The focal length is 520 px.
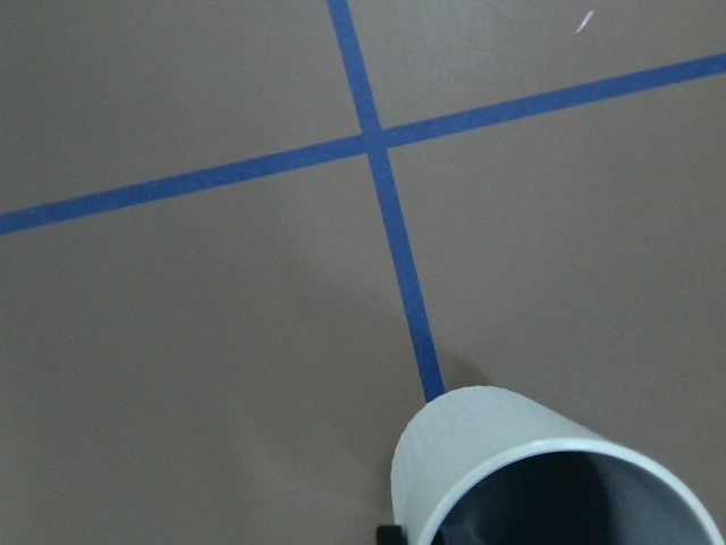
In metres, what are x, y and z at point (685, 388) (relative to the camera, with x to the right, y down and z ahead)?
(0.156, 0.057, 0.253)

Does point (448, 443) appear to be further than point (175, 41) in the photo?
No

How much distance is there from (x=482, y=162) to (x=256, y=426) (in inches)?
6.62

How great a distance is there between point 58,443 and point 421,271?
190 mm

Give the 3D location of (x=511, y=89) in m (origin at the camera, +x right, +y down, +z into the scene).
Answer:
(0.073, -0.091, 0.263)

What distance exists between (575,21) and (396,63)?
94 millimetres

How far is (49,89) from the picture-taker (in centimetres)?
25.9

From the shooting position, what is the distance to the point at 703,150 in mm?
262

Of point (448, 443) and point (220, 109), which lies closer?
point (448, 443)

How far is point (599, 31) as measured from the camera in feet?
0.87

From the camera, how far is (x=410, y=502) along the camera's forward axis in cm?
16.3

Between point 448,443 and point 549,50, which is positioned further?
point 549,50

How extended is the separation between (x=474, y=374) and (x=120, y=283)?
0.577 ft

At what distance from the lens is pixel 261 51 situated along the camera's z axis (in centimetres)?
26.2

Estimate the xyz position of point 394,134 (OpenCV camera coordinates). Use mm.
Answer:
(15, -67, 259)

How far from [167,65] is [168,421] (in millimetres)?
174

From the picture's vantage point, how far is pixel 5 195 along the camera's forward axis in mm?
255

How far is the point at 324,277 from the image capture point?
0.25 metres

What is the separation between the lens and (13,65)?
0.851 feet

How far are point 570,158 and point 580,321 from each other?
0.265 feet

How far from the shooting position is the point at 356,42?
262mm
